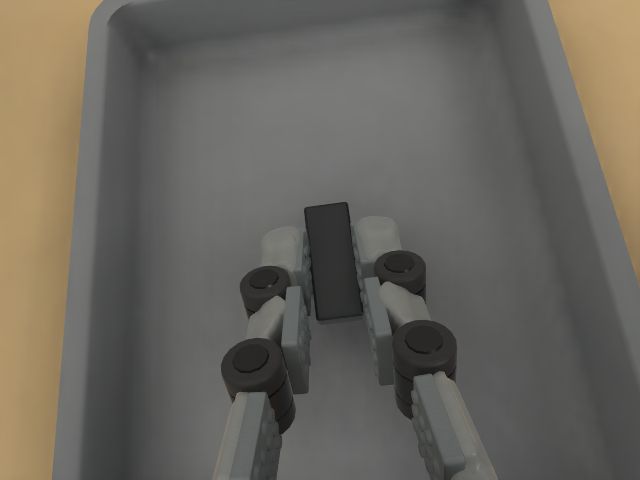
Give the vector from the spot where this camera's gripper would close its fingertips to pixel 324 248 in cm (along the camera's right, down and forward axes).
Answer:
(-0.2, -0.7, 1.0)

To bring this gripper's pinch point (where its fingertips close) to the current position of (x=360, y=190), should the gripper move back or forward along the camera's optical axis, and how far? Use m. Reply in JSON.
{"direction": "forward", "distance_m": 0.044}

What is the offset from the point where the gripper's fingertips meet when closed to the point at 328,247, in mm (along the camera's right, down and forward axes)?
(-1, -7, 10)

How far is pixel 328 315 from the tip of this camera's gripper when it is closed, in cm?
1.3

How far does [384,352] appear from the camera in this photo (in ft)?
0.327

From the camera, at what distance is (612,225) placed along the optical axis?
5.34 inches

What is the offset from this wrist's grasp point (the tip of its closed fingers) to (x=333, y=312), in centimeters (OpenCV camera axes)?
(0.0, 1.2, 0.3)

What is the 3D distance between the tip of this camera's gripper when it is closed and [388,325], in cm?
3.4

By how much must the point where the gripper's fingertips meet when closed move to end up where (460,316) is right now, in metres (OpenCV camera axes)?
(0.044, 0.017, 0.027)

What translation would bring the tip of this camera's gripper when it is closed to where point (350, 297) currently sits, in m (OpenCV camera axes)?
(0.005, 0.007, 0.004)

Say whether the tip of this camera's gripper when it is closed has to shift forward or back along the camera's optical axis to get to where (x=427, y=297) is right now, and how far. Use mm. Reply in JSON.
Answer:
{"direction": "forward", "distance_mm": 30}

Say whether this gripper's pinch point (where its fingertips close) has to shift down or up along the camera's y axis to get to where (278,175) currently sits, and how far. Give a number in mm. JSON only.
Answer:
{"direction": "up", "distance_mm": 34}

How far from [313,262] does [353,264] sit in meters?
0.012

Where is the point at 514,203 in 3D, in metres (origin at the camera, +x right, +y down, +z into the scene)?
(0.070, -0.013, 0.167)

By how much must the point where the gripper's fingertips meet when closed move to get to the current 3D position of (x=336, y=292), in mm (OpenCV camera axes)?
(1, 6, 5)

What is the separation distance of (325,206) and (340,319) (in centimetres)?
3.5

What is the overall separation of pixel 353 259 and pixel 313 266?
0.012 m

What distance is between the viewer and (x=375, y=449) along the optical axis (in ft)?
0.480

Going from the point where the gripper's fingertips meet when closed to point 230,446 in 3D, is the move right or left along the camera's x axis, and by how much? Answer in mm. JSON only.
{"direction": "left", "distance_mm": 19}

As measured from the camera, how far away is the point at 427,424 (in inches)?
3.17
